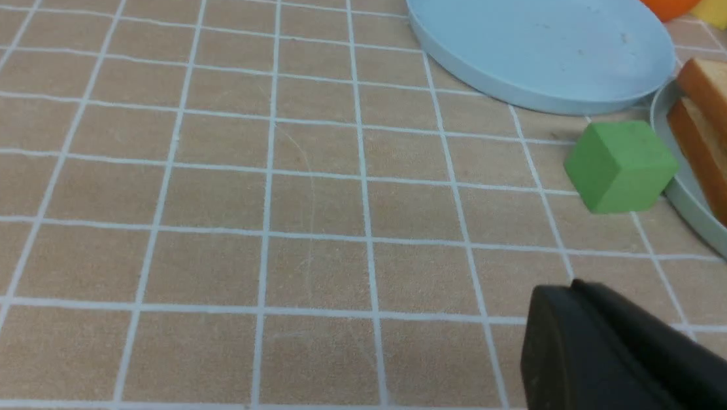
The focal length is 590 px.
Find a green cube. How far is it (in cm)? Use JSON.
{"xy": [620, 164], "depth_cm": 28.7}
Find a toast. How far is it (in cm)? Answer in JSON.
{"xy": [712, 135], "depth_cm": 33.3}
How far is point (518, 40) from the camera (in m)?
0.408
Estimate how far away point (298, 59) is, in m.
0.360
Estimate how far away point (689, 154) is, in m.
0.347
